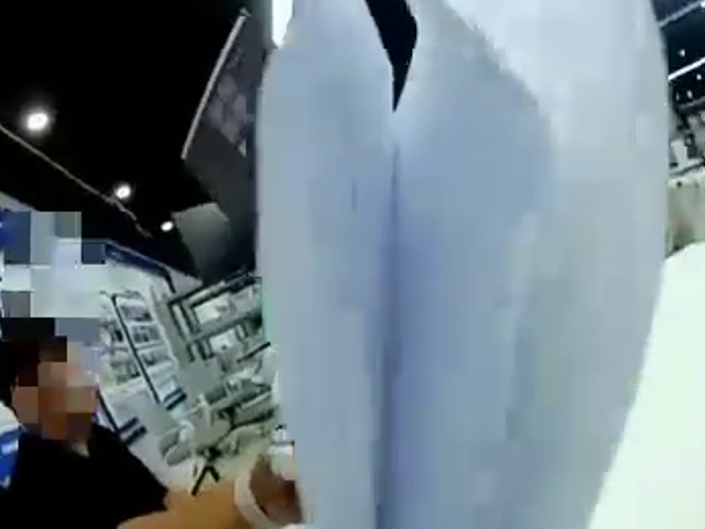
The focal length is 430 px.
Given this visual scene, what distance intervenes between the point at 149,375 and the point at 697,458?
386.2 centimetres

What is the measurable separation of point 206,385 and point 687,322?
15.215 ft

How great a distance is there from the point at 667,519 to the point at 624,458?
3.94 inches

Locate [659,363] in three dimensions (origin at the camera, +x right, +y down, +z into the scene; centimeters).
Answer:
(38.8, 10.7, 43.0)

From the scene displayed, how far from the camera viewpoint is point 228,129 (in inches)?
38.68

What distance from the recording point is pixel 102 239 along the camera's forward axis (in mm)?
3685

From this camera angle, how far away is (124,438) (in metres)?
2.375

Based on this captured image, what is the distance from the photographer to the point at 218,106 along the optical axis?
957 mm

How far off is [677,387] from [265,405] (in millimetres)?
4959

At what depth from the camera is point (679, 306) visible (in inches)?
22.23

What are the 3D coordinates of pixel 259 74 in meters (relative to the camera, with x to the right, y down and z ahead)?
(-0.192, -0.399, 0.811)

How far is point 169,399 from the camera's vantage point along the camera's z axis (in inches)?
140.45

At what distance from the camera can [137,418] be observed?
8.917 ft

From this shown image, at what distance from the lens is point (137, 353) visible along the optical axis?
3.343m

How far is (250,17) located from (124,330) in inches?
129.54

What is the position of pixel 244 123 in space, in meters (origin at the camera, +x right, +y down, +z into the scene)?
(-0.245, -0.331, 0.929)

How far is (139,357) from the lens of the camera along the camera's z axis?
335.1 centimetres

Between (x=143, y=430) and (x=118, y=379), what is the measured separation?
1.384 feet
